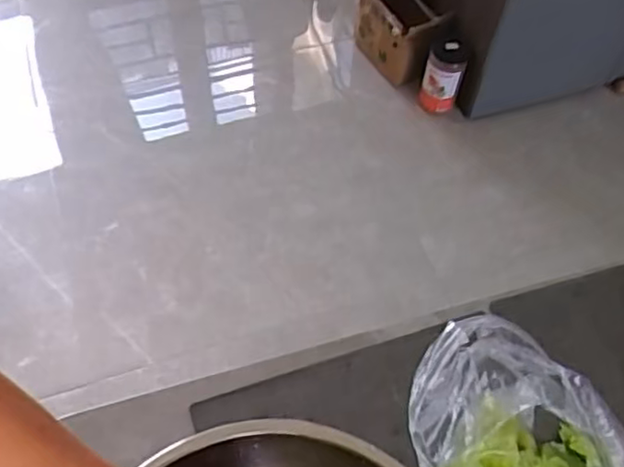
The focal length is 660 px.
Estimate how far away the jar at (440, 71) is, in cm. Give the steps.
Edge pixels: (453, 37), (433, 113)
Physical size ≈ 20.0 cm
Size in pixels = √((453 - 433)² + (113 - 37)²) = 79 px
Distance from the camera = focal length · physical size / size in pixels = 660 · 20.0 / 79 = 167.1 cm
